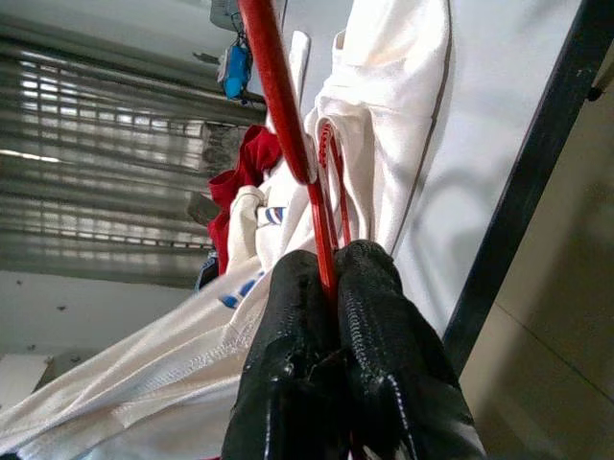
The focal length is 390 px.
Input: Tell me the distance between the camera and pixel (x=380, y=154). Reply in plain English.
Output: That's 21.8 cm.
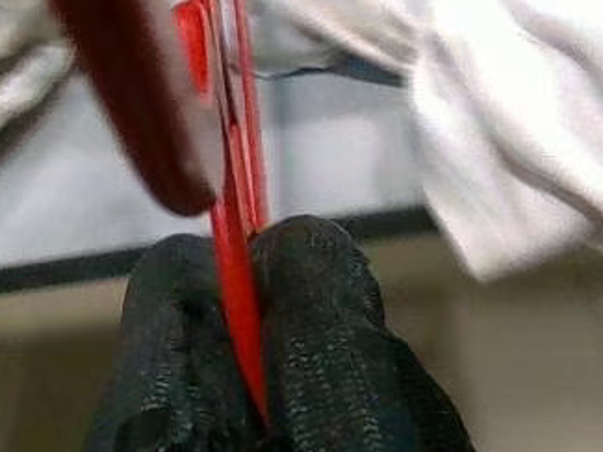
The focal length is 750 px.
Input: Tell me the distance between the camera and pixel (x=598, y=349). Reply in plain English.
Output: That's 98.8 cm.
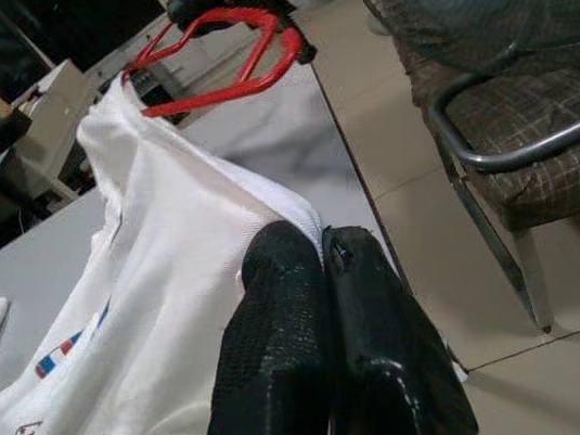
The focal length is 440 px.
Input: Tell me the distance between the camera and pixel (x=68, y=412). Reply in plain English.
Output: That's 21.8 cm.
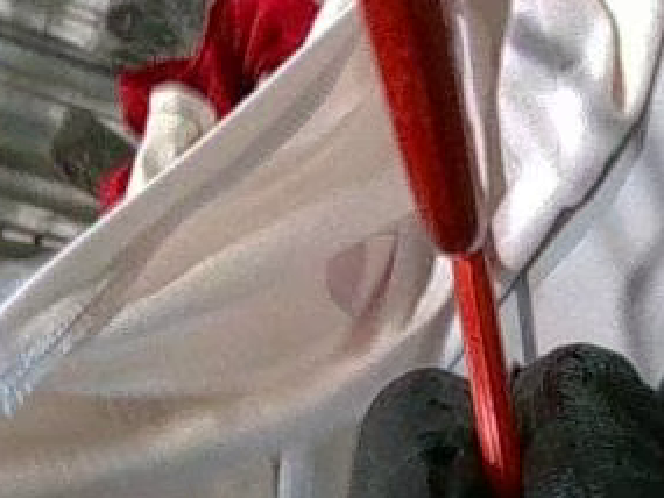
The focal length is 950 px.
Input: Tell me the distance between the camera and pixel (x=271, y=26). Reply in plain English.
Output: That's 49.5 cm.
